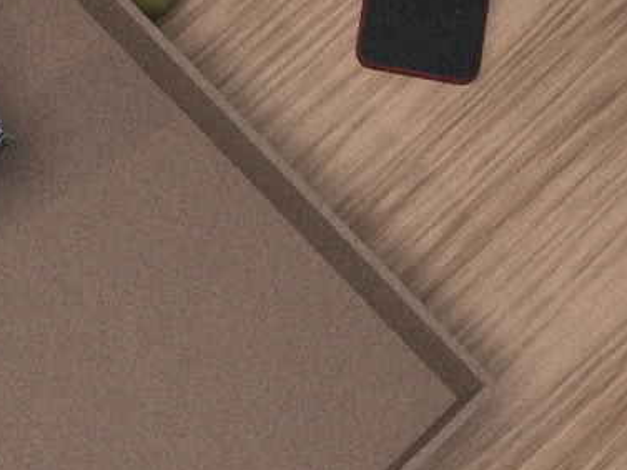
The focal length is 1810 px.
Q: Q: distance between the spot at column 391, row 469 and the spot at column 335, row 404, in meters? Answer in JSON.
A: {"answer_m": 0.053}
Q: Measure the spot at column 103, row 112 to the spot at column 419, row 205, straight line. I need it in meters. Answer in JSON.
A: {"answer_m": 0.187}
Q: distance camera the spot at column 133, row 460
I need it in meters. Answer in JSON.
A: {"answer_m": 0.989}
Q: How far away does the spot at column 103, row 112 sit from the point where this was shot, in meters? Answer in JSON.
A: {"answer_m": 1.023}
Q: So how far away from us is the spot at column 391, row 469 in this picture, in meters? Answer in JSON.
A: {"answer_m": 0.980}
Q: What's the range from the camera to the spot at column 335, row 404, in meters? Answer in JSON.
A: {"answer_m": 1.008}
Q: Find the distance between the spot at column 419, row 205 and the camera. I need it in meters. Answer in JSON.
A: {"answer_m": 1.039}
